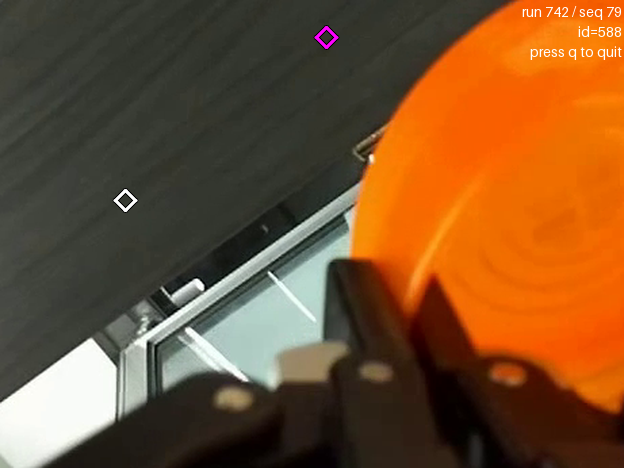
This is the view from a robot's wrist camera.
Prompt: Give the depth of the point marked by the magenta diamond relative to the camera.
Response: 110.5 cm

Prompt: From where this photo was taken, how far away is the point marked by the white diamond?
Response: 117.3 cm

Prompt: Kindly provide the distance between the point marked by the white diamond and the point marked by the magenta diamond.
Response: 30.6 cm

